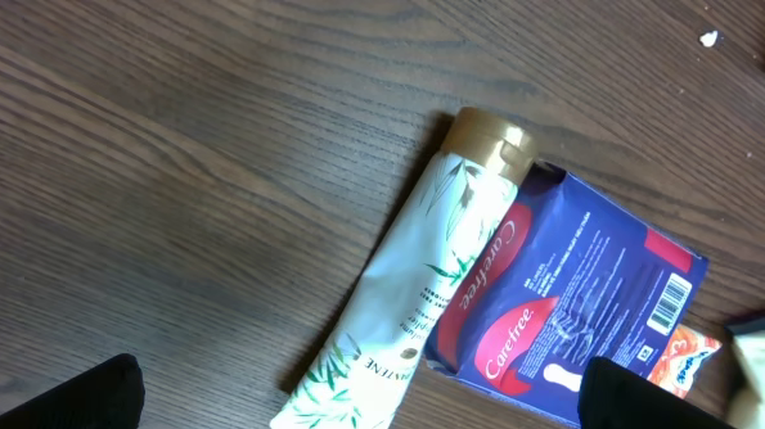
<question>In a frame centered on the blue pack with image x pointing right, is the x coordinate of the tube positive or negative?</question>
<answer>negative</answer>
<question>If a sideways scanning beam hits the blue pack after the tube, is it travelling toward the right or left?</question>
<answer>right</answer>
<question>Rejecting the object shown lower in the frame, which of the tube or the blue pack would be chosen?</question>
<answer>the blue pack</answer>
